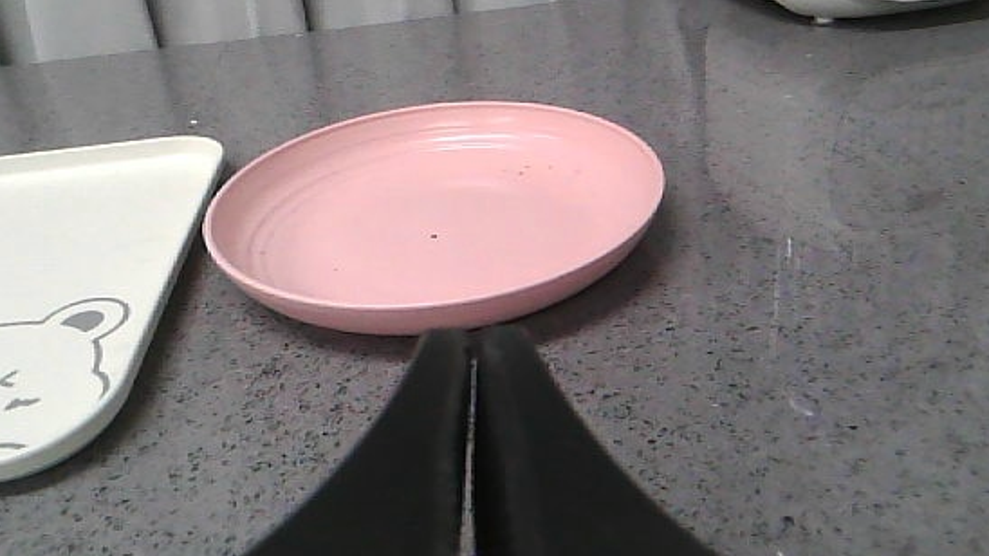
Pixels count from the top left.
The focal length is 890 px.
From the jaws, how far left or right is the pink plate @ <459, 215>?

left 0.2 inches

Compute the depth of the pink plate @ <459, 215> in camera coordinates.

16.1 inches

